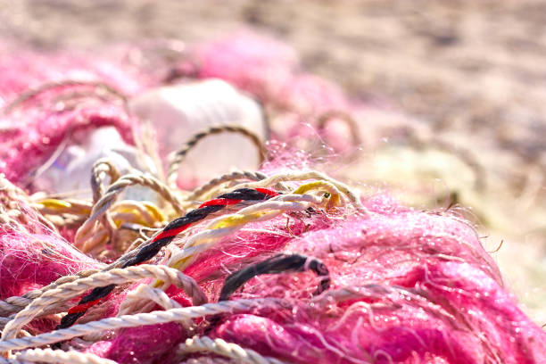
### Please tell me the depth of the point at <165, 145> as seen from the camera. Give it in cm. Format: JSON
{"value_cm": 98.3}

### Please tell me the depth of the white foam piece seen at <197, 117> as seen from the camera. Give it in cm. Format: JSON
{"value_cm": 100.7}

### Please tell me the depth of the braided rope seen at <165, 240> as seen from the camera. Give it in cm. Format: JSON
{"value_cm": 62.6}

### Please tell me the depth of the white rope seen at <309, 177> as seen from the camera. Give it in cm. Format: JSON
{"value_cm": 65.5}

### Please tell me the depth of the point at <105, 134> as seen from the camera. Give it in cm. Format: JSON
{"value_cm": 85.6}

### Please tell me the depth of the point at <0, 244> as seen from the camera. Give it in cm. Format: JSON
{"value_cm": 66.9}

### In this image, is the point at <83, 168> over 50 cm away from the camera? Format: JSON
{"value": true}

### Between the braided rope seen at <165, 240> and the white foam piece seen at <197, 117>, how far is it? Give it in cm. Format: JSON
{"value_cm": 39.7}

